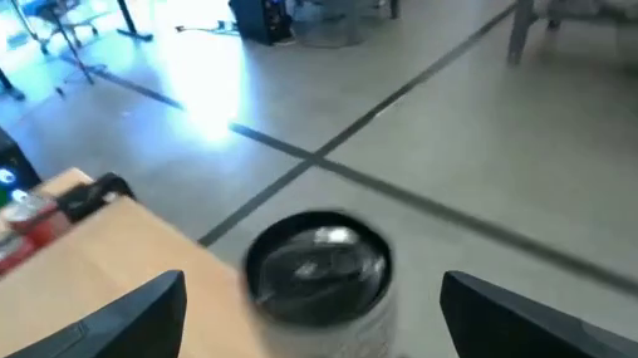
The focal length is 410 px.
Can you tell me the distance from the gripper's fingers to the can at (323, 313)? 2.6 cm.
